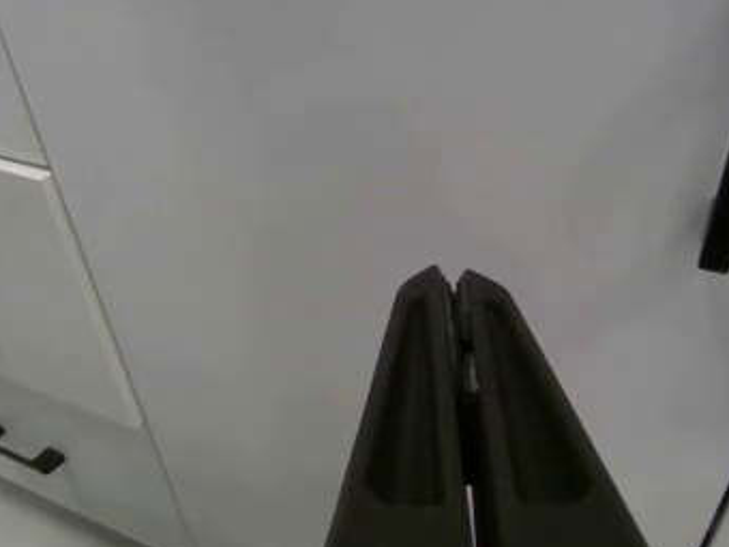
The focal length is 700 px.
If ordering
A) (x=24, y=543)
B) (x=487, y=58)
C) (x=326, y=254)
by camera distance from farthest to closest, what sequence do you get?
1. (x=24, y=543)
2. (x=326, y=254)
3. (x=487, y=58)

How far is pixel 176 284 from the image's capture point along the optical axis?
41.8 cm

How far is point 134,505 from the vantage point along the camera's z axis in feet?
2.119

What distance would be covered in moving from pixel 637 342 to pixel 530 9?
14.1 cm

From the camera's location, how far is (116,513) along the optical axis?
67.6 centimetres

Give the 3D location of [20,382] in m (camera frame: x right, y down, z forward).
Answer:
(-0.285, 0.092, 0.591)

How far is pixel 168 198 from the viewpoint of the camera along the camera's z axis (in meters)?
0.378

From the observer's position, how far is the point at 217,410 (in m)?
0.480

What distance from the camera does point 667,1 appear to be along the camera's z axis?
21.1 cm

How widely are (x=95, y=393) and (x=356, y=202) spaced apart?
0.320 m

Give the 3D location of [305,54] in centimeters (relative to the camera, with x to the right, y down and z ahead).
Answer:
(-2.3, -8.8, 29.2)

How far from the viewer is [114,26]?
0.327 metres

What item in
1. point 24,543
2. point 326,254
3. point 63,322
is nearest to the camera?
point 326,254

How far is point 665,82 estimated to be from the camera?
224 mm

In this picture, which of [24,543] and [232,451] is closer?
[232,451]

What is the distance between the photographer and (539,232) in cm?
28.0

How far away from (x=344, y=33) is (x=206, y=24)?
65 mm

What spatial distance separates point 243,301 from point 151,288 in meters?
0.069

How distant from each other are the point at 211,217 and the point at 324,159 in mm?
85

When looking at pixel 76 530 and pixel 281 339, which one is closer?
pixel 281 339

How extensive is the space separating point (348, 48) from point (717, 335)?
0.183 metres

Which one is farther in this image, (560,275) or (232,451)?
(232,451)

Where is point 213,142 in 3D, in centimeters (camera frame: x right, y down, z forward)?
(-7.1, -6.1, 34.2)
